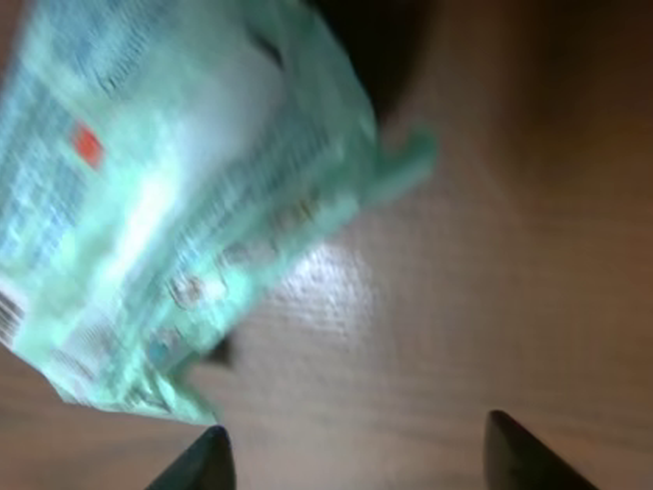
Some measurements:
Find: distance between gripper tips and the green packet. 62 millimeters
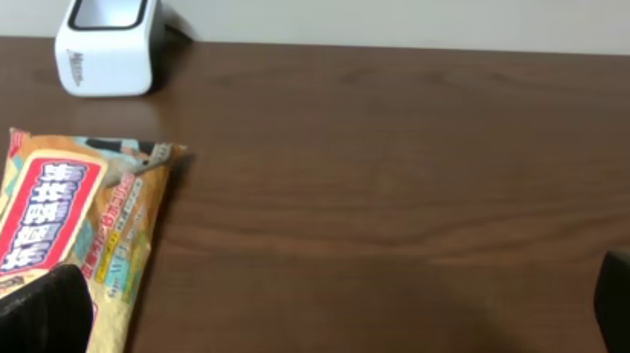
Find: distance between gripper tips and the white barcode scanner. 448 millimeters
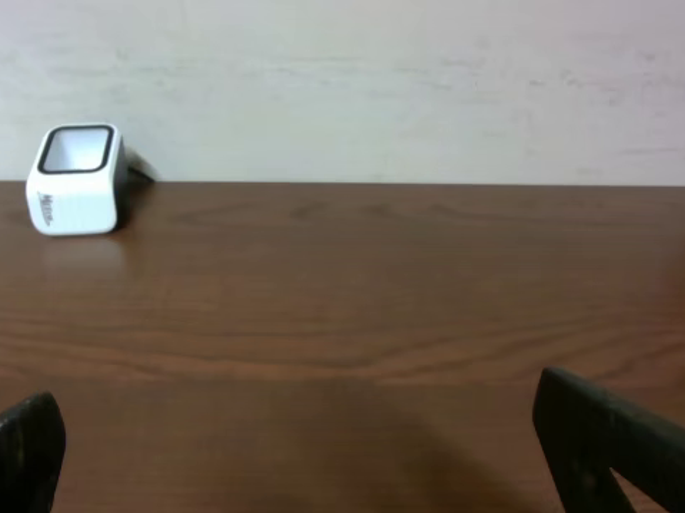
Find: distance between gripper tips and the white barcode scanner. 441 millimeters
